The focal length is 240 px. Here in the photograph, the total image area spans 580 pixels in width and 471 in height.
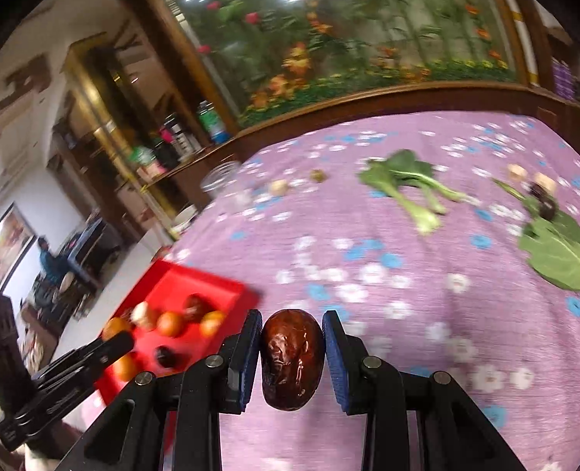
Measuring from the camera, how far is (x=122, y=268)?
276.7 centimetres

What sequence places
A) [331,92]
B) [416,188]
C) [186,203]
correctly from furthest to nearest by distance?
[186,203] > [331,92] > [416,188]

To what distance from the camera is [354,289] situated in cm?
21.8

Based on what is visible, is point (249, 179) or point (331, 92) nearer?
point (249, 179)

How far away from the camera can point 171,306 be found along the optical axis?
31.1cm

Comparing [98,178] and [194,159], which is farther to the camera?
[98,178]

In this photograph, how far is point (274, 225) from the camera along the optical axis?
36.3 cm

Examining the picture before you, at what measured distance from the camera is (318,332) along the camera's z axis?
0.347ft

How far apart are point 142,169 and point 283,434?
2173 millimetres

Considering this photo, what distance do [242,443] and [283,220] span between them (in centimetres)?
29.9

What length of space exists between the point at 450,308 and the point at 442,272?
3.8 cm

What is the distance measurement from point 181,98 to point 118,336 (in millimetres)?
1635

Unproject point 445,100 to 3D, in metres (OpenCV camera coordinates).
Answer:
(0.757, -0.685, 0.835)

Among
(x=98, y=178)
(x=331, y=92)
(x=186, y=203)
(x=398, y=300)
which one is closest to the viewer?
(x=398, y=300)

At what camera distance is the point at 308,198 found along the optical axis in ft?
1.262

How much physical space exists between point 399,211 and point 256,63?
131.9 centimetres

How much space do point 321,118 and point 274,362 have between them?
1.293 metres

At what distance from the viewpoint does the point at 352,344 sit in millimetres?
89

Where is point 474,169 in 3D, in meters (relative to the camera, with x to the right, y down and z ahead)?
(0.280, -0.108, 0.271)

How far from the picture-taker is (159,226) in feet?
7.280

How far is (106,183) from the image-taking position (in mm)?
2823

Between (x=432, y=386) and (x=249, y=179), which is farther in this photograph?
(x=249, y=179)

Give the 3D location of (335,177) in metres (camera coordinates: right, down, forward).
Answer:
(0.078, -0.103, 0.402)
